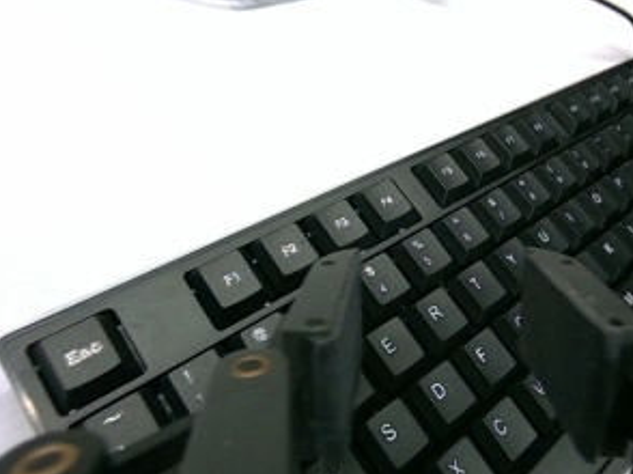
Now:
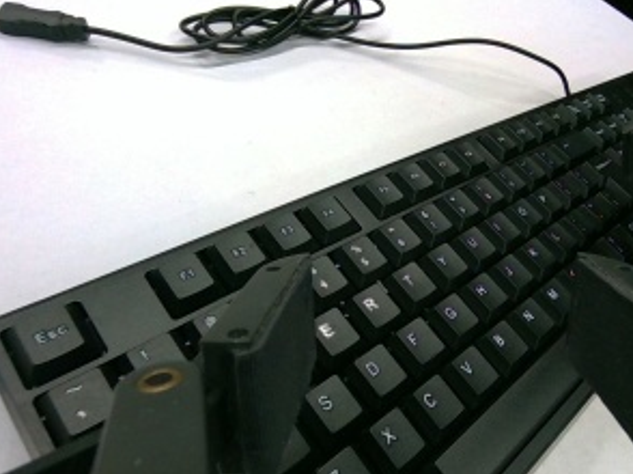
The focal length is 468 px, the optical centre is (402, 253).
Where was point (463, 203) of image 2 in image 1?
[534, 188]
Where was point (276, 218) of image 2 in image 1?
[328, 207]
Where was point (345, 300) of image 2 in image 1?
[407, 307]
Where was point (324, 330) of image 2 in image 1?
[385, 345]
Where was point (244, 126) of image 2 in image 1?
[284, 84]
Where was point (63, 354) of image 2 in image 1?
[98, 376]
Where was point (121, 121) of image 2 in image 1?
[147, 77]
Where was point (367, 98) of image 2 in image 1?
[419, 50]
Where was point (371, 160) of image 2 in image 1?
[425, 128]
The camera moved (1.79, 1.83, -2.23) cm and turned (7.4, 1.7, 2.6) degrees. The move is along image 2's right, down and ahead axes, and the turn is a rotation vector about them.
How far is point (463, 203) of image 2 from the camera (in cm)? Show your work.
Same point in image 1: (534, 188)
Lens distortion: small
With the camera's turn undone = (534, 188) rotated by (-7.4, -1.7, -2.6) degrees = (516, 244)
Disparity in x = 516 − 463 = 53 px
Pixels from centre = 516 − 402 = 114 px
Depth = (focal length × move right − pixels from centre × move ahead) / disparity = (468 × 1.79 − 114 × (-2.23)) / 53 = (837.72 − (-254.22)) / 53 = 1091.94 / 53 = 20.6 cm
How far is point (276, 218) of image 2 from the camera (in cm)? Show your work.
Same point in image 1: (328, 207)
Lens distortion: small
With the camera's turn undone = (328, 207) rotated by (-7.4, -1.7, -2.6) degrees = (313, 271)
Disparity in y = 271 − 218 = 53 px
Pixels from centre = 271 − 253 = 18 px
Depth = (focal length × move down − pixels from centre × move ahead) / disparity = (468 × 1.83 − 18 × (-2.23)) / 53 = (856.44 − (-40.14)) / 53 = 896.58 / 53 = 16.9 cm
